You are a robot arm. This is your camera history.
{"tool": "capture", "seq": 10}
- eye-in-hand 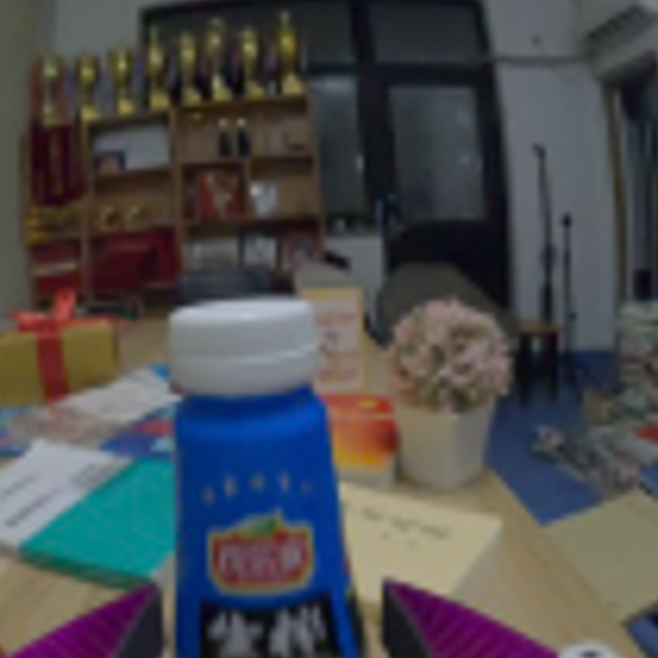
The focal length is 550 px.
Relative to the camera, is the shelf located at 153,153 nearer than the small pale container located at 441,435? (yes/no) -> No.
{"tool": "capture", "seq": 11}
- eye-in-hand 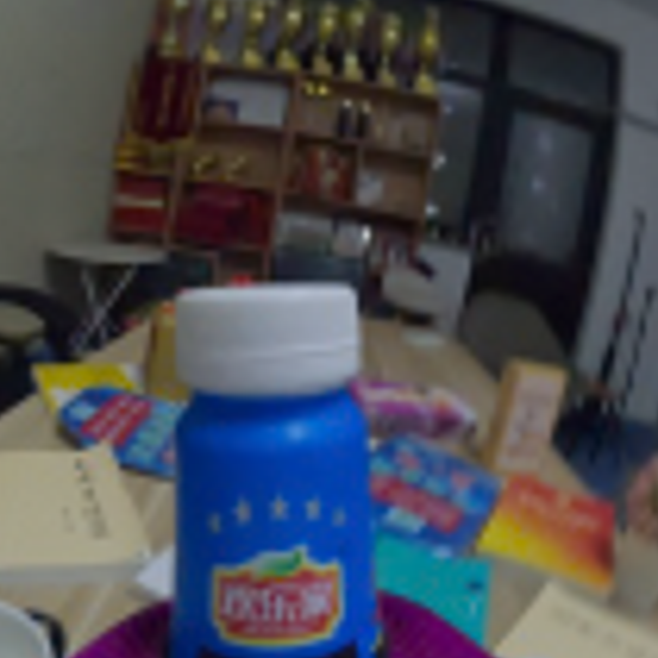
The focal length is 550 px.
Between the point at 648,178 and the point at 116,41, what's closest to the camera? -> That's the point at 116,41.
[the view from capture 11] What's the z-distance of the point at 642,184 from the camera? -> Its depth is about 3.24 metres.
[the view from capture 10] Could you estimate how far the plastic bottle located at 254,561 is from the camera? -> Around 0.13 metres.
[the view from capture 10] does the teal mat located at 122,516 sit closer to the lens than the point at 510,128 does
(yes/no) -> Yes.
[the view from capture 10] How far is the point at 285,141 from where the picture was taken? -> The point at 285,141 sits about 3.17 metres away.
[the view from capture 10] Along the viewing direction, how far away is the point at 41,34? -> Approximately 2.88 metres.
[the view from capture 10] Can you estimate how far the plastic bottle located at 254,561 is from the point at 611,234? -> My estimate is 4.11 metres.
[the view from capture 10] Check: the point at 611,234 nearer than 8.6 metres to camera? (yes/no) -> Yes.
